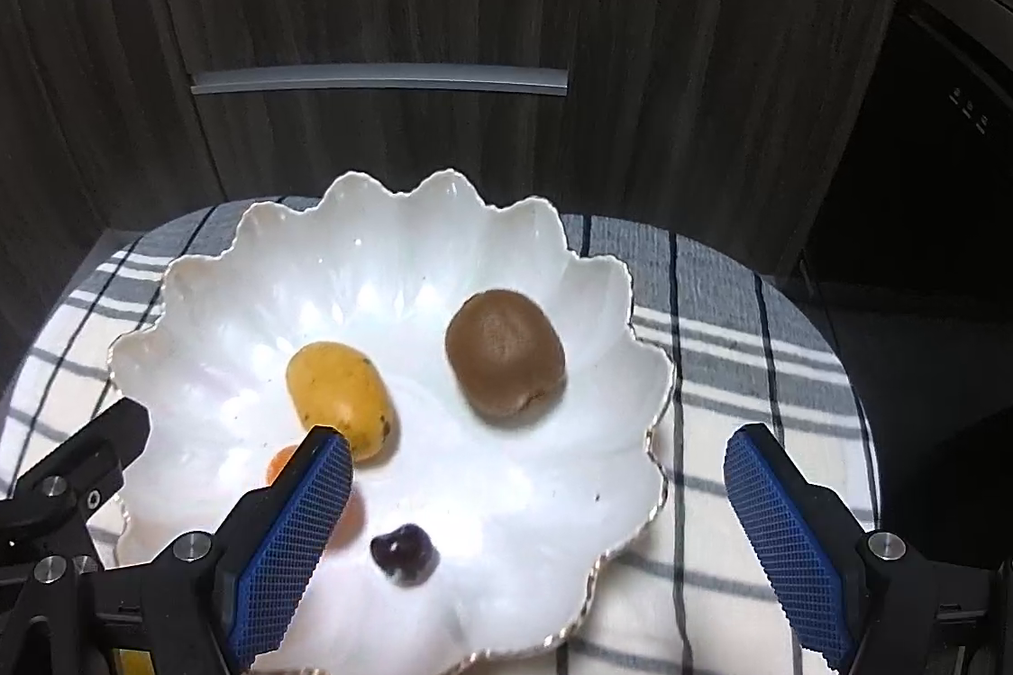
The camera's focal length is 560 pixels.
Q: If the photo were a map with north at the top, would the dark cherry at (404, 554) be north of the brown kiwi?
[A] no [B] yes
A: [A]
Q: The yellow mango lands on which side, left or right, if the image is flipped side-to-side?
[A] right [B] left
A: [A]
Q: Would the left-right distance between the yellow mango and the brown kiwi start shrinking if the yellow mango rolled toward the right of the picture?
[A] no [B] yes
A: [B]
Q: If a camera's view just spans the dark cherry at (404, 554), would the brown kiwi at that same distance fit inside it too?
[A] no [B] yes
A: [A]
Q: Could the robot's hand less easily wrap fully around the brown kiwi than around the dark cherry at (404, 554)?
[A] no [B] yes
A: [B]
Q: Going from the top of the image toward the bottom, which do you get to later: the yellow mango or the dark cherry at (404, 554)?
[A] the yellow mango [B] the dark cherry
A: [B]
